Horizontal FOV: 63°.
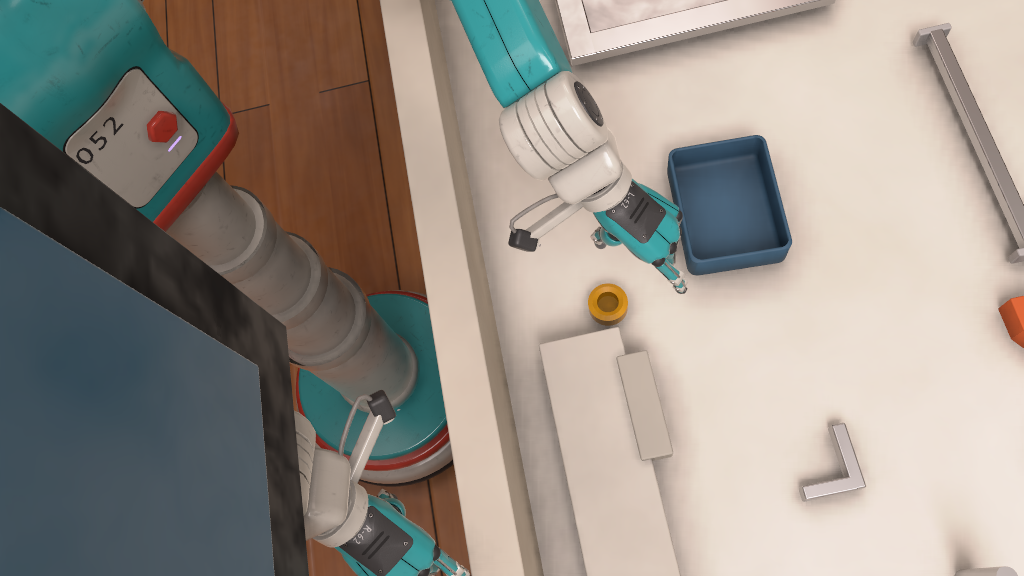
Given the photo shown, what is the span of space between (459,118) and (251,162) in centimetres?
124.0

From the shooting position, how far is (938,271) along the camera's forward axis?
2.696 feet

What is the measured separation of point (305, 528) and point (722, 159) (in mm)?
586

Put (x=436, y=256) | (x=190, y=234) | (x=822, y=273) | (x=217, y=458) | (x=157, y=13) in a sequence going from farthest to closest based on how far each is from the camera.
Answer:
(x=157, y=13), (x=190, y=234), (x=822, y=273), (x=436, y=256), (x=217, y=458)

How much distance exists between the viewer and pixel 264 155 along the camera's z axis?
2048 millimetres

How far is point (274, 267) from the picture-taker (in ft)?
3.372

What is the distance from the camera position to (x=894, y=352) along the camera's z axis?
2.626 feet

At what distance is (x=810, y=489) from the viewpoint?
751mm

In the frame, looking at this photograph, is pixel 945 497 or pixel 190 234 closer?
pixel 945 497

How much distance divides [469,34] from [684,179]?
36.4 cm

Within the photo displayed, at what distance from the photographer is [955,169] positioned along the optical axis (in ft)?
2.808

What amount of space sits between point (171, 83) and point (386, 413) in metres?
0.367

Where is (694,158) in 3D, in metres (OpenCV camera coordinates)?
(0.193, -0.137, 0.880)

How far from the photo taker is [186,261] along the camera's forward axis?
390 millimetres

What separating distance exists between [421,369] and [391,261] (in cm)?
36.7

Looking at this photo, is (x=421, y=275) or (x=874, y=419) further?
(x=421, y=275)

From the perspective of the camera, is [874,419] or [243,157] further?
[243,157]

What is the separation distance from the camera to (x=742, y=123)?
35.66 inches

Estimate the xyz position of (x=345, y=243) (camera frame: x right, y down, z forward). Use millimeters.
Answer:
(-387, -103, 1935)

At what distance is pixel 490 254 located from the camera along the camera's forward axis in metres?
0.891

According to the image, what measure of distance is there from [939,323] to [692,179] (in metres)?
0.279

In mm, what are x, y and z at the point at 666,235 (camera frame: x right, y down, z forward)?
(118, -40, 638)

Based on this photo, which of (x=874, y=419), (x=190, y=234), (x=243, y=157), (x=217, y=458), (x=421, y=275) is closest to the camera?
(x=217, y=458)
